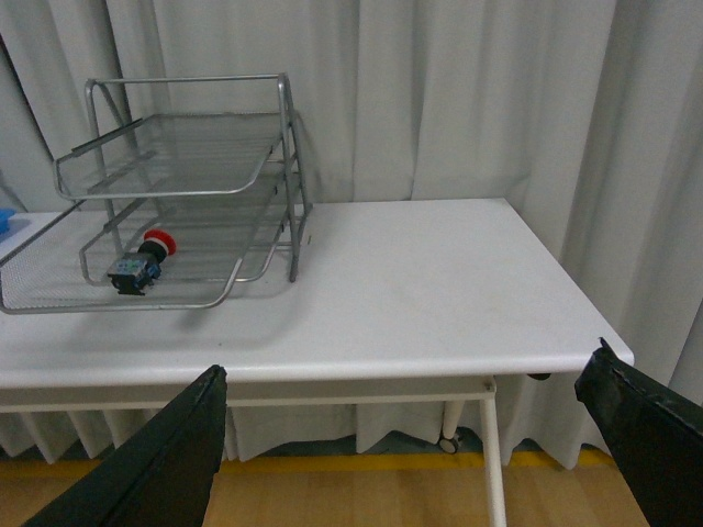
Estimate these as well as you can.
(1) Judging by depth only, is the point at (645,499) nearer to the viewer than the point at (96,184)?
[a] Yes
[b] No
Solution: a
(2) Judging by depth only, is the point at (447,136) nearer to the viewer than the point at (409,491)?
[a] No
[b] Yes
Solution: b
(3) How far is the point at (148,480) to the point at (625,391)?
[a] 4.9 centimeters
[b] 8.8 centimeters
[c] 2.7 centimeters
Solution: b
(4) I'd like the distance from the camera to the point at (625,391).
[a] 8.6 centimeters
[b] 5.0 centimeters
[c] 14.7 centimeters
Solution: a
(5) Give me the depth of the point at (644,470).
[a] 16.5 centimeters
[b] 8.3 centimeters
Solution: b
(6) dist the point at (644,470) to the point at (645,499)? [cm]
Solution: 0.6 centimeters
